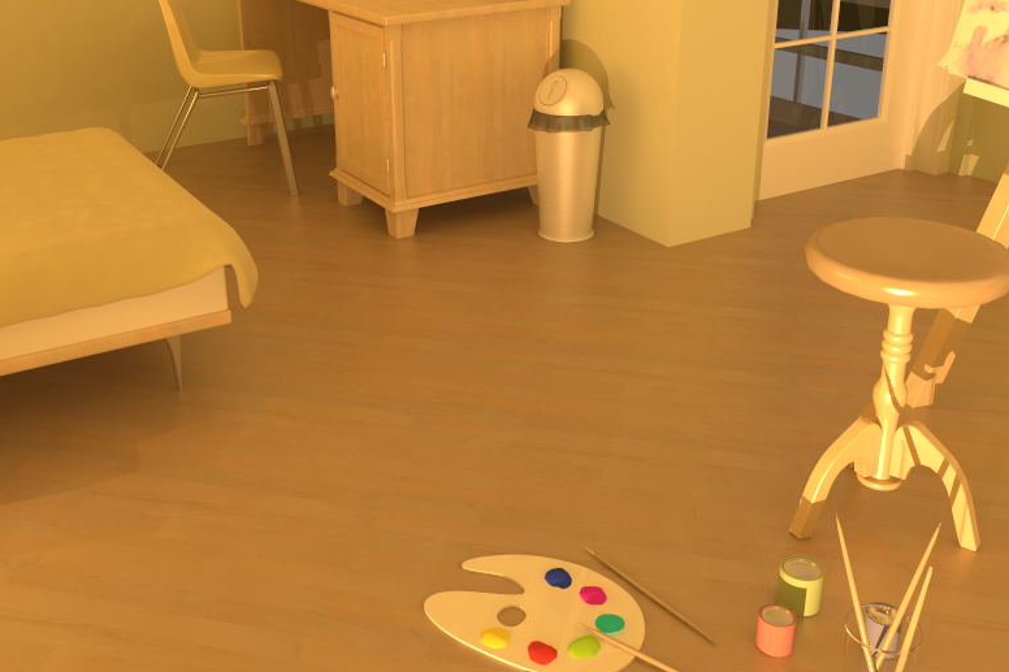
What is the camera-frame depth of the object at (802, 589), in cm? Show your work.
Opposite edges: (799, 555), (799, 615)
True span across the line of sight: about 10.2 cm
Apparent span = 615 - 555 = 60 px
Focal length: about 1150 px
Distance from the camera = focal length * true span / apparent span = 1150 * 10.2 / 60 = 195.5 cm
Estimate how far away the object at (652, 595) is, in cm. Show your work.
Opposite edges: (584, 547), (715, 642)
True span across the line of sight: about 28.1 cm
Apparent span = sqrt((715 - 584)^2 + (642 - 547)^2) = 162 px
Distance from the camera = focal length * true span / apparent span = 1150 * 28.1 / 162 = 199.5 cm
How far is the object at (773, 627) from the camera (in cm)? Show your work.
Opposite edges: (775, 604), (775, 657)
True span across the line of sight: about 8.7 cm
Apparent span = 657 - 604 = 53 px
Distance from the camera = focal length * true span / apparent span = 1150 * 8.7 / 53 = 188.8 cm
